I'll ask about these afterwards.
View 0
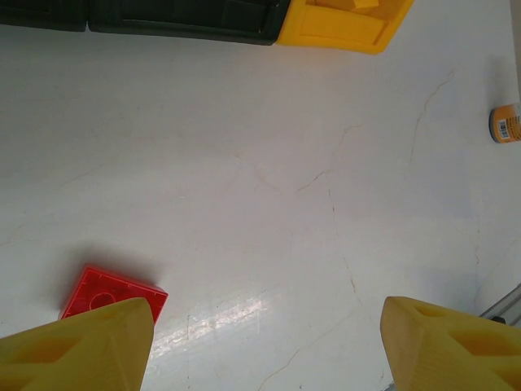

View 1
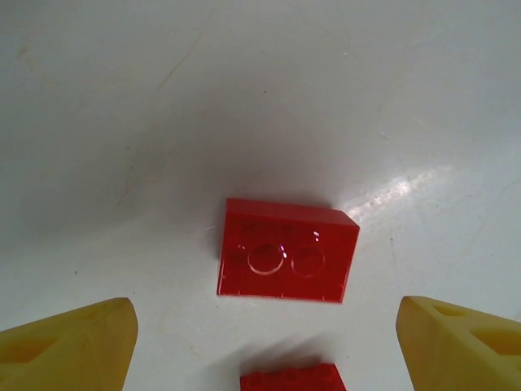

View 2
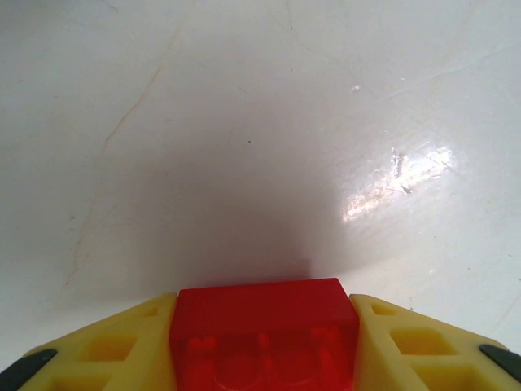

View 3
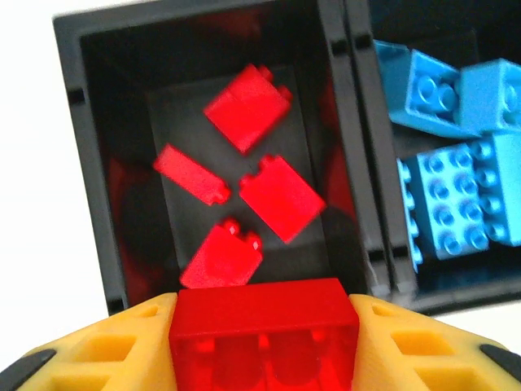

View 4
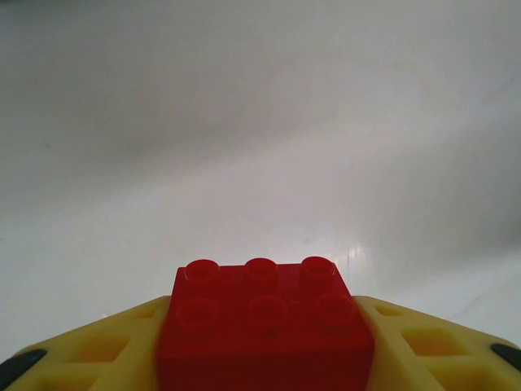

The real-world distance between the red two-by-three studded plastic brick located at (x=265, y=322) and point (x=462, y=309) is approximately 21.4 cm.
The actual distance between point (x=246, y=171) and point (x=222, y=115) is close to 3.5 cm.
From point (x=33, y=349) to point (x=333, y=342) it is 6.4 cm.
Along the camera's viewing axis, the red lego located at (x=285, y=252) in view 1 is 11.4 cm out.
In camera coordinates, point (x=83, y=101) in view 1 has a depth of 11.3 cm.
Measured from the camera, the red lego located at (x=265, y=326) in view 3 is 7.3 cm away.
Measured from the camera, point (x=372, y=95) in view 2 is 8.9 cm away.
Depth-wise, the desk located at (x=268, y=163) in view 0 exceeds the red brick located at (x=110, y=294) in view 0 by 8.3 cm.
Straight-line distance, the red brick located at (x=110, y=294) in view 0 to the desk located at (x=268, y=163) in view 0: 14.5 cm.
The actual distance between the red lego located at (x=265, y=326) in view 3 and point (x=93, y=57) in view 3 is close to 13.8 cm.
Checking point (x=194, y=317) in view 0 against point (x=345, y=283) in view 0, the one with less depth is point (x=194, y=317) in view 0.
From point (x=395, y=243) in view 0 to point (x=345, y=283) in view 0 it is 8.1 cm.
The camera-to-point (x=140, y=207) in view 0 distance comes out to 20.5 cm.
